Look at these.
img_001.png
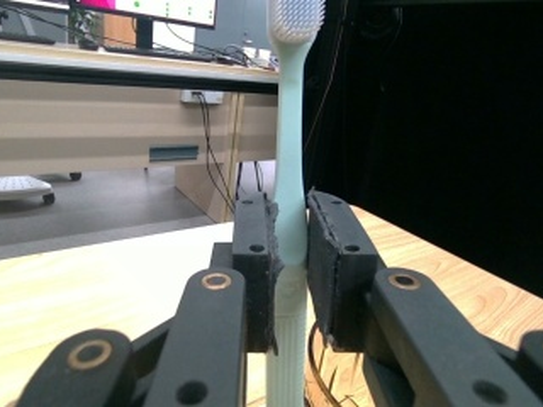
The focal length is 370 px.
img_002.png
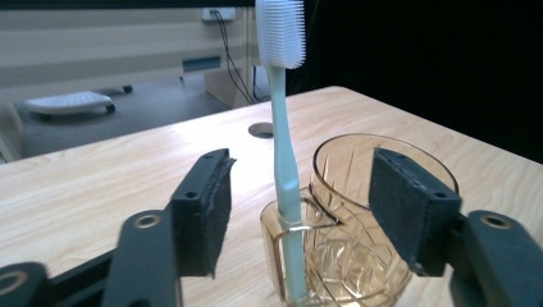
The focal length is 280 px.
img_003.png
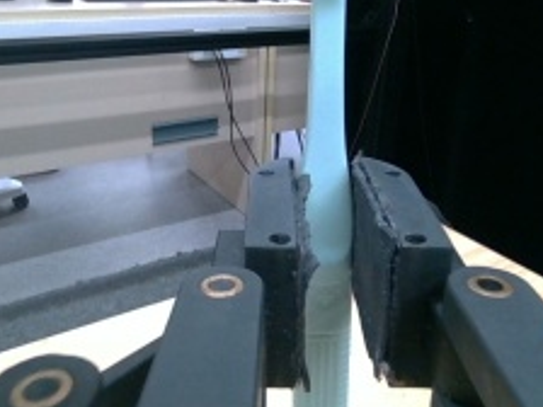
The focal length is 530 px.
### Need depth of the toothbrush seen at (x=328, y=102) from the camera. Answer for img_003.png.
approximately 119 mm

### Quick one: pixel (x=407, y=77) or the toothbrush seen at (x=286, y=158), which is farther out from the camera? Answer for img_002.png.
pixel (x=407, y=77)

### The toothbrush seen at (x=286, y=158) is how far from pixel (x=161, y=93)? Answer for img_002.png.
approximately 2145 mm

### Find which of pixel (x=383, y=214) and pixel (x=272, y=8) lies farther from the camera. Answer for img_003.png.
pixel (x=272, y=8)

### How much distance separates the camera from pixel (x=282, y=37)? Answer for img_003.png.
approximately 1263 mm

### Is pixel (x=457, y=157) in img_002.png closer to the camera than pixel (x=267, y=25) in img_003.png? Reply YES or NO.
YES

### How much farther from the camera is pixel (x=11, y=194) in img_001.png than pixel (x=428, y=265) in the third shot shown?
1507 mm

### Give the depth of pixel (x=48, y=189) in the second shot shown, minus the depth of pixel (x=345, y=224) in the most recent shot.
156 mm

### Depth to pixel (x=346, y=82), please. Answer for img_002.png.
approximately 1528 mm

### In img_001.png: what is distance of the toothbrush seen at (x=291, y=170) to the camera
approximately 113 mm

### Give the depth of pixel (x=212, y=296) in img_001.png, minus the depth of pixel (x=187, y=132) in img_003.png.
-1518 mm

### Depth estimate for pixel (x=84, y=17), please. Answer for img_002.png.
approximately 1091 mm

